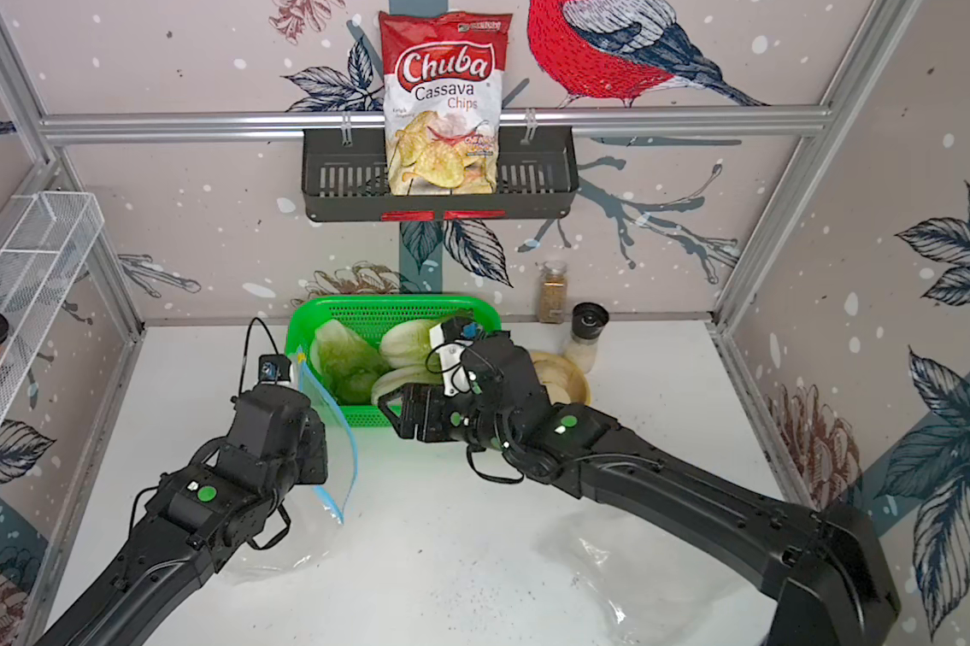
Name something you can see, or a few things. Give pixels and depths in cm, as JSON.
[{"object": "red cassava chips bag", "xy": [443, 69], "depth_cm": 86.4}, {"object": "black top pepper grinder", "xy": [589, 319], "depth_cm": 107.7}, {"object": "glass spice shaker", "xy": [553, 278], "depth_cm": 120.4}]
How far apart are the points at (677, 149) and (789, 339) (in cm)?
39.9
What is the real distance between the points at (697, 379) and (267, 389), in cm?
89.0
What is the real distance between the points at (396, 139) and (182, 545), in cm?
63.7
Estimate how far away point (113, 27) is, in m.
0.861
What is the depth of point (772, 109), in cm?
96.0
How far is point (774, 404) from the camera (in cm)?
113.1
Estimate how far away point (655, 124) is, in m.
0.941
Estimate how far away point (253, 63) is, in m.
0.916
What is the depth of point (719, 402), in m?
1.120
